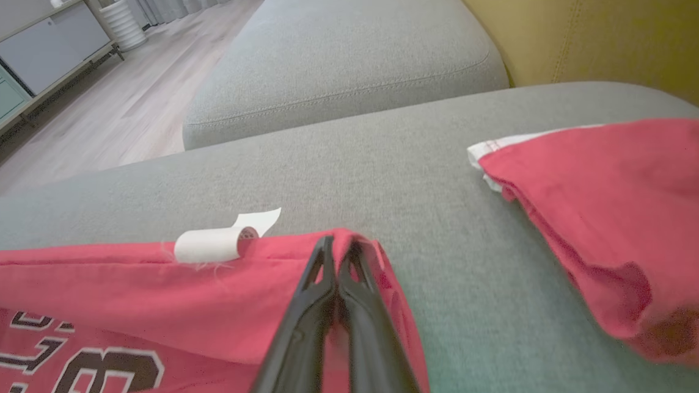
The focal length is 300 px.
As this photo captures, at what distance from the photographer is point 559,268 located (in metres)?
0.165

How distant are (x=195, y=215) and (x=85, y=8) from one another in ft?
10.084

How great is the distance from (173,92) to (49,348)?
178.4cm

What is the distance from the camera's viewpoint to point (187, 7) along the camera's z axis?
3169mm

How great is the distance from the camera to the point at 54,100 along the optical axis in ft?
7.038

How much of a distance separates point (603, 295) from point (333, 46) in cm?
51.5

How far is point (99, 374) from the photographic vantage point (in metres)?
0.156

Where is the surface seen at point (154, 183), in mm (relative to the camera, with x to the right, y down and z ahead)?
(-209, -14, 312)

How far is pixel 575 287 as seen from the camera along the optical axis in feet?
0.513

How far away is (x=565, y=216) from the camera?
0.449 ft

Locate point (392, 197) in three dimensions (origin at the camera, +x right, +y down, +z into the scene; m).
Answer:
(0.031, 0.001, 0.224)

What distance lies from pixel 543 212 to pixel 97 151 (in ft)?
5.794

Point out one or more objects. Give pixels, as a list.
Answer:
- white tag (211, 244)

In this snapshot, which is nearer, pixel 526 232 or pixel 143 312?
pixel 143 312

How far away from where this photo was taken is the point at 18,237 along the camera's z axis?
0.961 ft

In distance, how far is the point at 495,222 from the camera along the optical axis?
19.3cm

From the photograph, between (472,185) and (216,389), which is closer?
(216,389)

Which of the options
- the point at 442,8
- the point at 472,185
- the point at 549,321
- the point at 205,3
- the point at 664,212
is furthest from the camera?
the point at 205,3
